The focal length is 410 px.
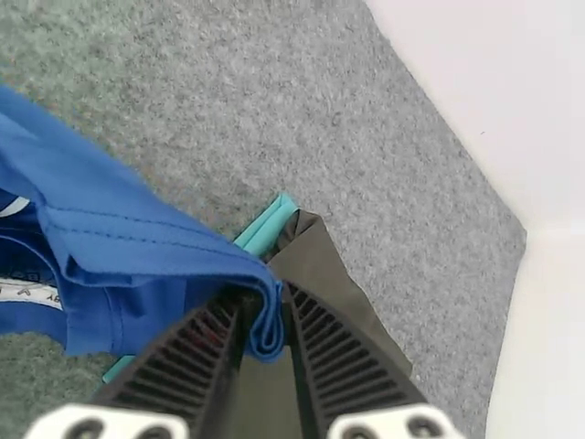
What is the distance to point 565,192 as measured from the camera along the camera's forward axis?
1.696ft

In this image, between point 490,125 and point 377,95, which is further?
point 490,125

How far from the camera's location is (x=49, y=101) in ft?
0.757

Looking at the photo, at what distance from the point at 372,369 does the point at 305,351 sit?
16 millimetres

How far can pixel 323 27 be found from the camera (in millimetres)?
373

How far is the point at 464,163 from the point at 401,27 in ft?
0.597

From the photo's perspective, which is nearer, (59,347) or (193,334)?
(193,334)

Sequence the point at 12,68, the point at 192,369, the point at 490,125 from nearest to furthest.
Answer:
the point at 192,369 → the point at 12,68 → the point at 490,125

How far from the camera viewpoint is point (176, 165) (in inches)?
10.79

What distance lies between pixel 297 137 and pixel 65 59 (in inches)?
6.68

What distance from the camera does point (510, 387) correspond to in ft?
1.610

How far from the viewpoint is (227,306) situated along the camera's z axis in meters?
0.118

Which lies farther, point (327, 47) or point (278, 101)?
point (327, 47)

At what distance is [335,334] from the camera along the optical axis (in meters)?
0.102

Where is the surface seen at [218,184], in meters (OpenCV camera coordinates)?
(-0.059, -0.025, 0.291)

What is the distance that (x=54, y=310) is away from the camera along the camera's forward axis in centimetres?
17.9

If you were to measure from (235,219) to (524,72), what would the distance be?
329 millimetres

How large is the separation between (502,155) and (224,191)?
37.3cm

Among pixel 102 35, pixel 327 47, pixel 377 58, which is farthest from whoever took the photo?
pixel 377 58

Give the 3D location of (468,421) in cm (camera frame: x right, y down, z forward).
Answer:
(18.5, 22.3, 45.9)

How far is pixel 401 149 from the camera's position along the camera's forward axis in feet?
1.414

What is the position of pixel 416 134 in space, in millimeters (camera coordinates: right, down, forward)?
(125, -93, 450)

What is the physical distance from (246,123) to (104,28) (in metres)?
0.108
